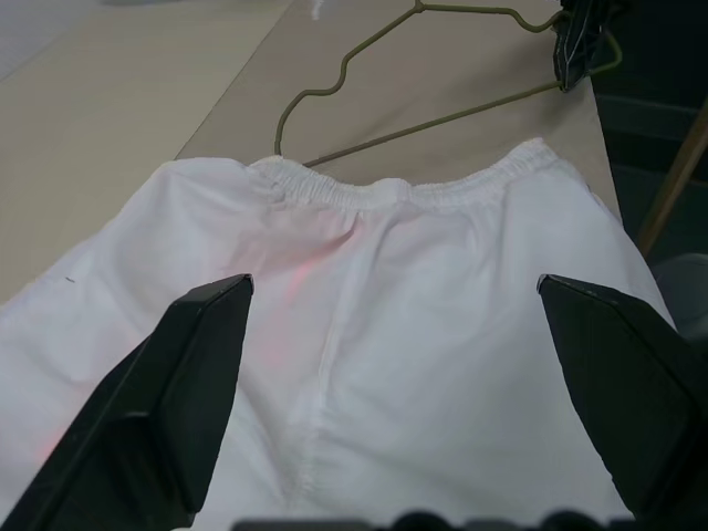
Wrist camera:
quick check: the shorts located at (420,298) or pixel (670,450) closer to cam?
I'd say pixel (670,450).
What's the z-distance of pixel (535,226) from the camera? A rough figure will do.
27 cm or so.
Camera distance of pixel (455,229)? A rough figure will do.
Its depth is about 29 cm.
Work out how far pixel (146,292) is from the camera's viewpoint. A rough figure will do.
About 27 cm from the camera.
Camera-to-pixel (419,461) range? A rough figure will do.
20 cm or so.
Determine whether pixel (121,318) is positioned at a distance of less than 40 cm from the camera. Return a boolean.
True
